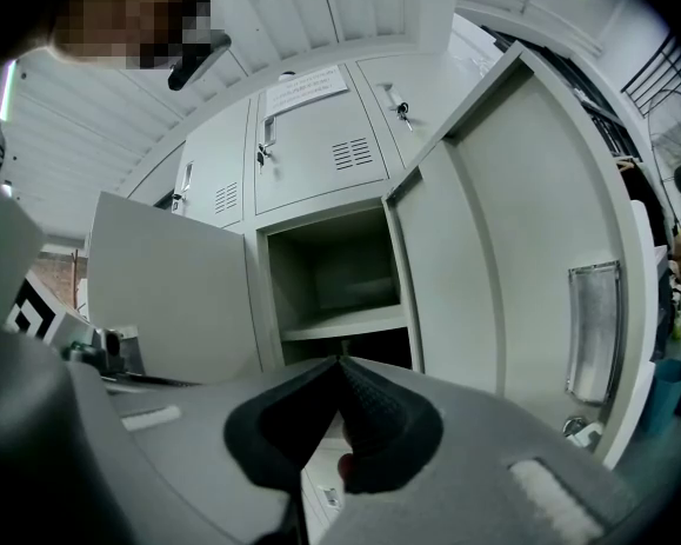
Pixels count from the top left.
**Find the depth of the spot at <449, 214>. In cm, please. Number only.**
15.3

**Depth ordering question: the spot at <391, 219> in front of the spot at <324, 106> relative to the camera? True or false?**
true

**Please report the distance between the lens and the spot at <219, 221>. In cm, please. Number only.**
33.3

**What depth does the camera see the spot at <308, 198> at, in cm? Number only.**
29.4

**How far away does the spot at <431, 128> sit from the point where this was shot, in cm? Number only.**
25.5

